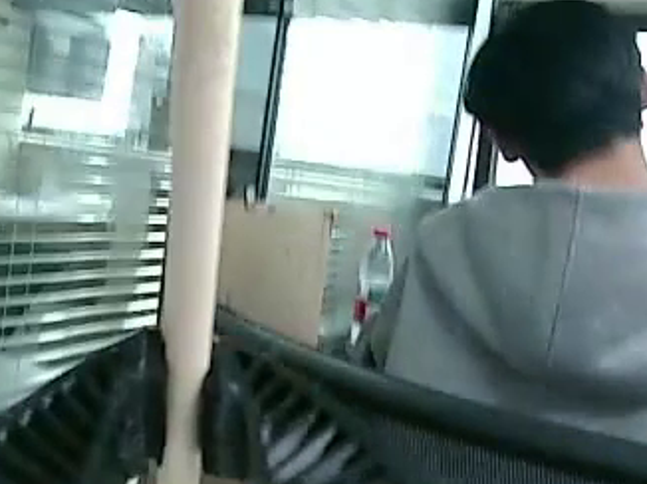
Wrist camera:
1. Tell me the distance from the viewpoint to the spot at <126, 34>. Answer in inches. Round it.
42 in
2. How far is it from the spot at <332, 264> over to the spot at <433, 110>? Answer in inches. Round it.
18 in
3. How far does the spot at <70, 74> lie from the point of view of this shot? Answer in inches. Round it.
40 in
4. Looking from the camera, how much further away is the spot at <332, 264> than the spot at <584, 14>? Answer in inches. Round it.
25 in
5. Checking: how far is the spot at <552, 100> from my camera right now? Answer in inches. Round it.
37 in
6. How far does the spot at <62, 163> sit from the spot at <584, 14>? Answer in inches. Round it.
23 in
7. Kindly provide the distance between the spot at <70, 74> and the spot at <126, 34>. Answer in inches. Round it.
4 in
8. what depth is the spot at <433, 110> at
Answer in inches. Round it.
73 in
